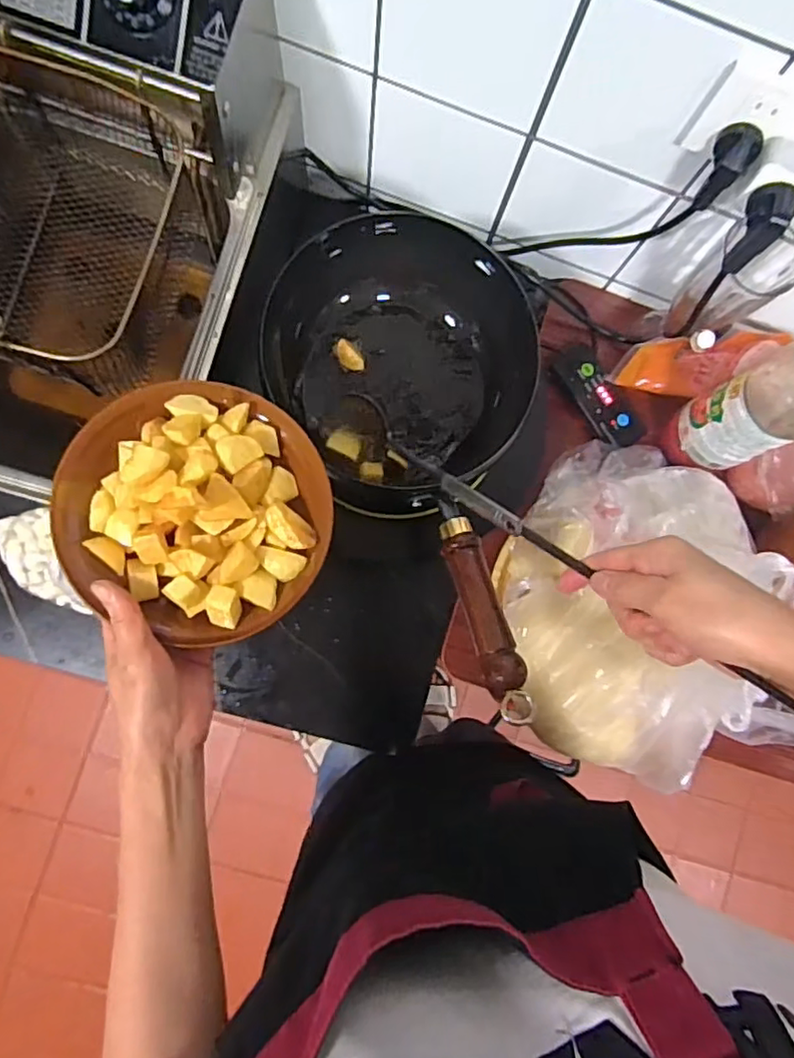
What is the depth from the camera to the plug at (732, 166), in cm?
51.1
